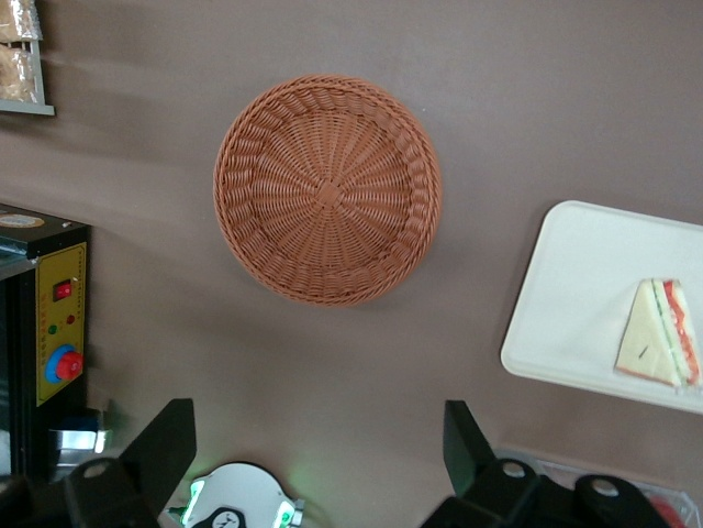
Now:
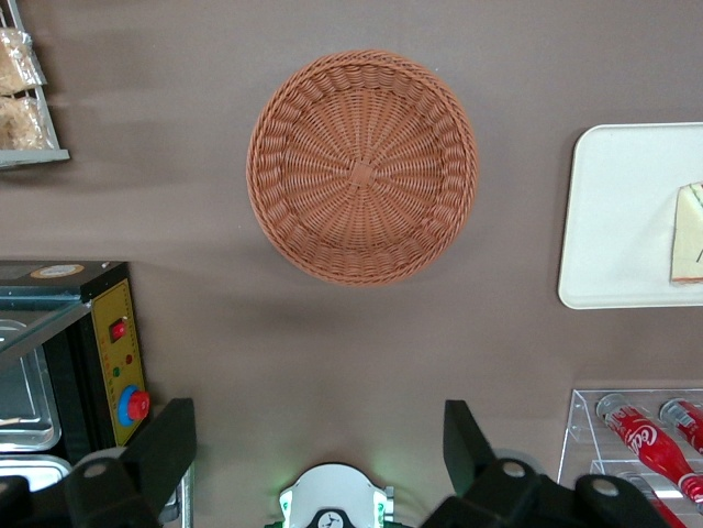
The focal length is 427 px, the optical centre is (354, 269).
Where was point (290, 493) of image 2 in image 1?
[202, 482]
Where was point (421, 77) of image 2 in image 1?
[400, 116]
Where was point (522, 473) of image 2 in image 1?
on the gripper
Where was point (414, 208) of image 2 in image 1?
[374, 239]
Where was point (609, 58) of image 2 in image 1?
[595, 138]
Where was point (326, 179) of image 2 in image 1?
[294, 192]
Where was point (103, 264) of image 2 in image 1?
[65, 223]
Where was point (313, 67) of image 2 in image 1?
[297, 83]
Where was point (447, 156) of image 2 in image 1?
[415, 197]
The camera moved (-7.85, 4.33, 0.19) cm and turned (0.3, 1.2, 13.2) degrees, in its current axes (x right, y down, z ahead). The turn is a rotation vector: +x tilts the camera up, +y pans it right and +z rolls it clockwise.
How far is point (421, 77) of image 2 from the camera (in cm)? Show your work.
Same point in image 1: (400, 116)
Lens distortion: small
With the camera's turn undone = (400, 116) rotated by (-0.3, -1.2, -13.2) degrees = (355, 113)
Shift in x = 355 - 421 = -66 px
Pixels from centre = 355 - 354 = 1 px
Depth = (focal length * move right - pixels from centre * move ahead) / shift = (427 * (-7.85) - 1 * 0.19) / (-66) = (-3351.95 - 0.19) / (-66) = -3352.14 / (-66) = 50.8 cm
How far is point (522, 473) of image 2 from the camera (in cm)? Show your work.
Same point in image 1: it moves with the camera, so can't triangulate
Depth by eye ≈ 10.1 cm
